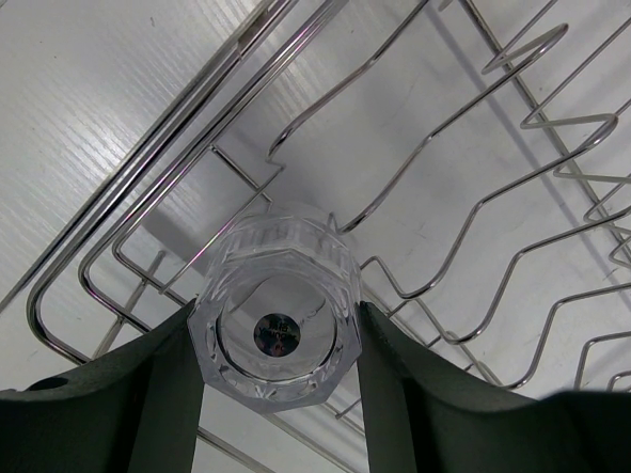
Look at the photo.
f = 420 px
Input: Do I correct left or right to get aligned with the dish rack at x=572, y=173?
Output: right
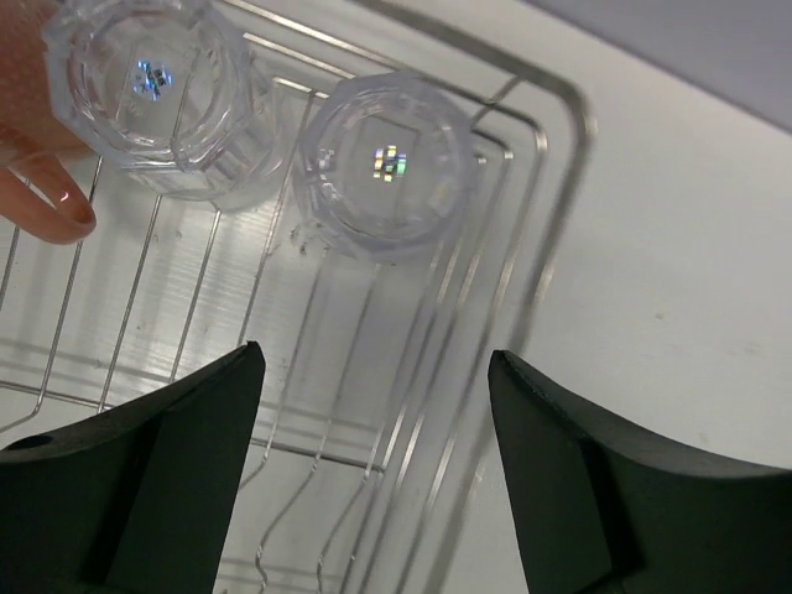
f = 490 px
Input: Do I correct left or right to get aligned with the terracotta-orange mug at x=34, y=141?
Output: left
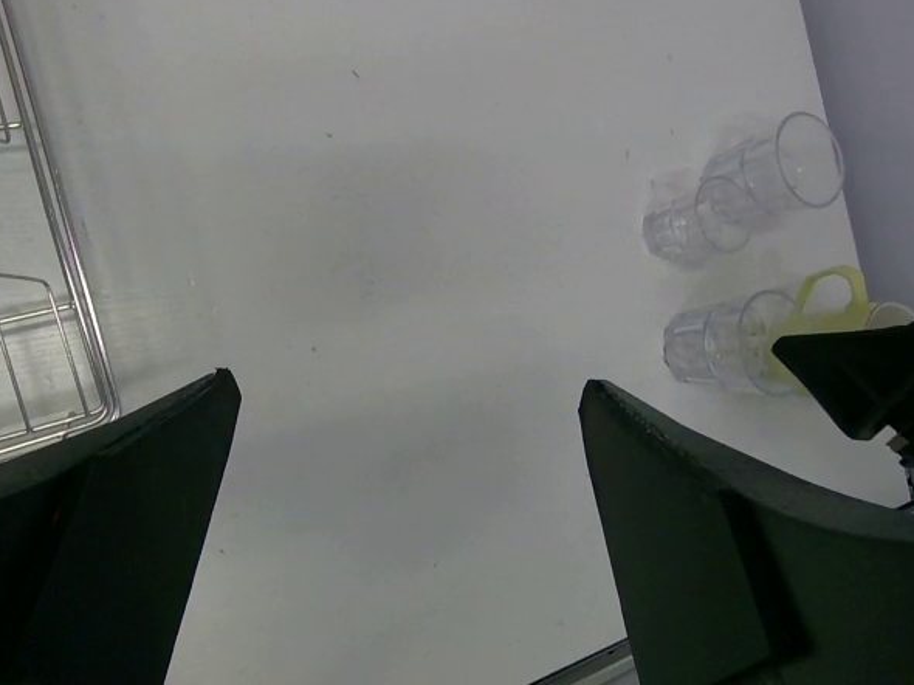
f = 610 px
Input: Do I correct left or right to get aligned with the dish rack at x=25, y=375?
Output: left
